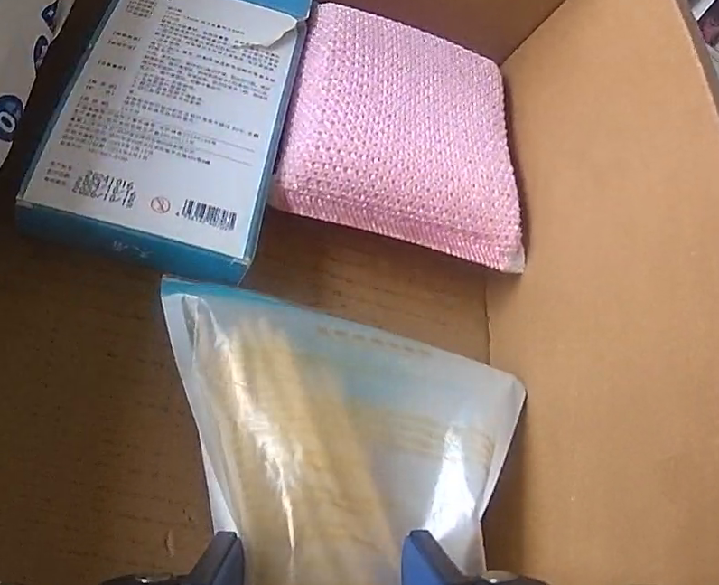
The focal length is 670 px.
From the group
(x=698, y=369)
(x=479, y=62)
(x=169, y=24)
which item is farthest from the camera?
(x=479, y=62)

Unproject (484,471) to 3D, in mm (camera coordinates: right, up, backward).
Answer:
(34, -47, -176)

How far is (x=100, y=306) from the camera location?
19.4 cm

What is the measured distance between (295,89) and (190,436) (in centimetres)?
12.5

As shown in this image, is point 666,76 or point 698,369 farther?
point 666,76

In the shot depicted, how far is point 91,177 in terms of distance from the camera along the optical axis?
0.19m

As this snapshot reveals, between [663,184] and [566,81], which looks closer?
[663,184]

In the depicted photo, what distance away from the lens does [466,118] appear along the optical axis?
0.24 metres

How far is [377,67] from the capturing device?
0.24m

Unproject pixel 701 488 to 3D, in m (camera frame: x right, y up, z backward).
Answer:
(0.084, -0.045, -0.144)

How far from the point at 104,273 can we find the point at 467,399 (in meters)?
0.12

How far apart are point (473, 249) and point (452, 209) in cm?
1.6

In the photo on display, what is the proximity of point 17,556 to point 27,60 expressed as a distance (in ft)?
0.46

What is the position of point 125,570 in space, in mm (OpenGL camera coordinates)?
(-65, -76, -168)

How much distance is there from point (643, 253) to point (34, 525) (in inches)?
7.44

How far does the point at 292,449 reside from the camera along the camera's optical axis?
153mm

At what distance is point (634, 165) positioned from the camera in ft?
0.65

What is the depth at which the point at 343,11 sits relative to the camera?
25.0 centimetres

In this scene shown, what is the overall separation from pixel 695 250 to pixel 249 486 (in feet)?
0.43

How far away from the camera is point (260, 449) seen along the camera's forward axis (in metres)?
0.15

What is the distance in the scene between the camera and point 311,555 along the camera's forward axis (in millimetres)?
145

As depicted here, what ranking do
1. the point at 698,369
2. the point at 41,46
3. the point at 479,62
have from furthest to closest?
1. the point at 479,62
2. the point at 41,46
3. the point at 698,369
